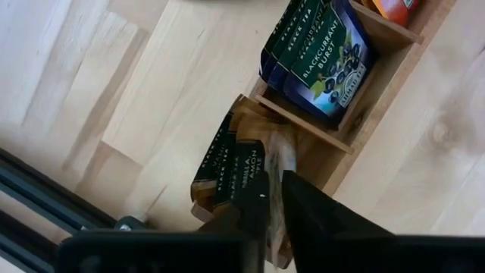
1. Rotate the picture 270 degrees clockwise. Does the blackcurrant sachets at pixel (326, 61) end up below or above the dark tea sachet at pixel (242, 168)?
above
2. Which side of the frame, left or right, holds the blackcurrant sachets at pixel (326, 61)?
right
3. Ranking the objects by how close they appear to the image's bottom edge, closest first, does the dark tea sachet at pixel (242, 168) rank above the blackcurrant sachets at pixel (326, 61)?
yes
